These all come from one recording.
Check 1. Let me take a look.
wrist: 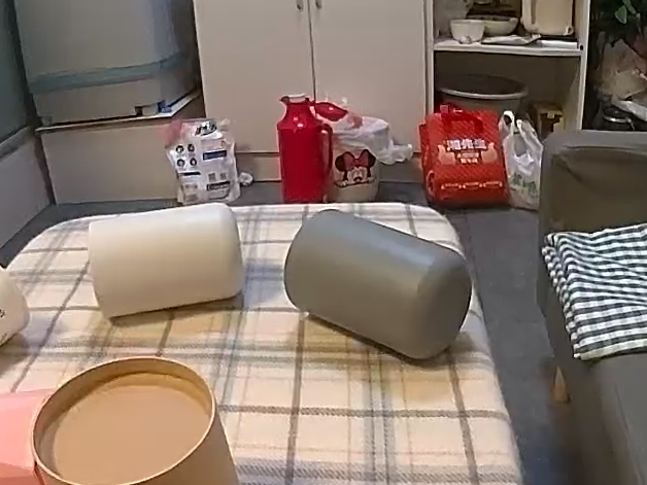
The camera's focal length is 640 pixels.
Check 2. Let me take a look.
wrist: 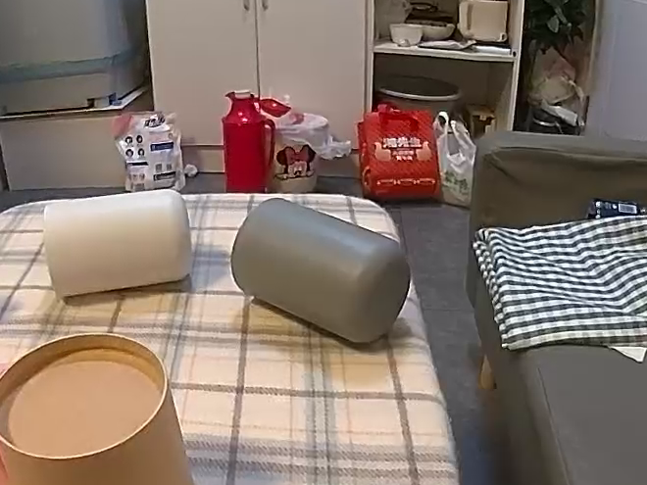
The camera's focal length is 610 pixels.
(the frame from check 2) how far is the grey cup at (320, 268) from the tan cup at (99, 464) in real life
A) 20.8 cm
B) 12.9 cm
A
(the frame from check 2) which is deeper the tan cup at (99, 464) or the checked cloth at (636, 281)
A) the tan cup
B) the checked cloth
B
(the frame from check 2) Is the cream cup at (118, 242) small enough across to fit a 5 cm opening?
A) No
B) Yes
A
